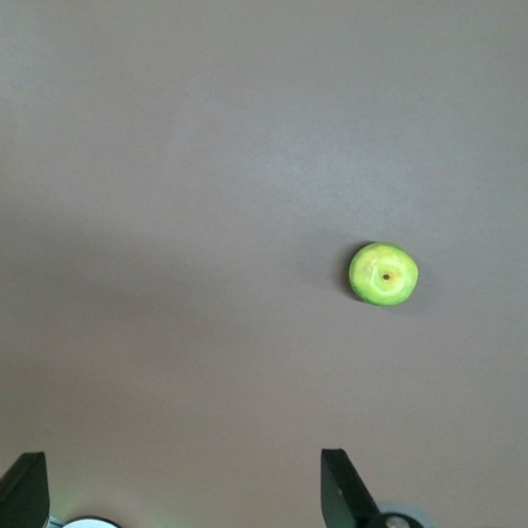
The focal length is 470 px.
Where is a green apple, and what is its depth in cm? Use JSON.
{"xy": [382, 270], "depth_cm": 56.7}
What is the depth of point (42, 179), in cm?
63.8
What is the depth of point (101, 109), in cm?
61.7
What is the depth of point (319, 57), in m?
0.59
